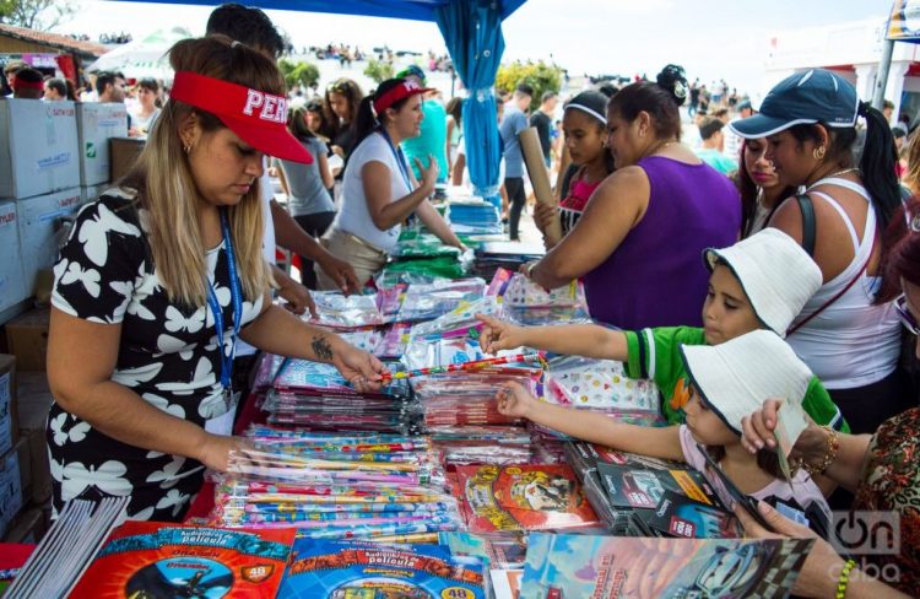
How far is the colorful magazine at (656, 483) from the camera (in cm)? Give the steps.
Edges: (601, 484), (713, 494)
True size ≈ 21.9 cm
Size in the image = √((713 - 601)² + (494 - 484)²) = 112 px
Focal length ≈ 660 px
Distance from the camera = focal length · true size / size in the image = 660 · 21.9 / 112 = 129.1 cm
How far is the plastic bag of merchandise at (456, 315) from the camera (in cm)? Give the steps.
Edges: (419, 339), (498, 298)
True size ≈ 26.6 cm
Size in the image = √((498 - 419)² + (339 - 298)²) = 89 px
Distance from the camera = focal length · true size / size in the image = 660 · 26.6 / 89 = 197.3 cm
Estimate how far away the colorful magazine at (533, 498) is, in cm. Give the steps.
Edges: (456, 500), (585, 496)
True size ≈ 27.2 cm
Size in the image = √((585 - 456)² + (500 - 496)²) = 129 px
Distance from the camera = focal length · true size / size in the image = 660 · 27.2 / 129 = 139.2 cm
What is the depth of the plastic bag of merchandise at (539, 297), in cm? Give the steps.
Edges: (504, 291), (584, 296)
True size ≈ 29.8 cm
Size in the image = √((584 - 504)² + (296 - 291)²) = 80 px
Distance from the camera = focal length · true size / size in the image = 660 · 29.8 / 80 = 245.8 cm
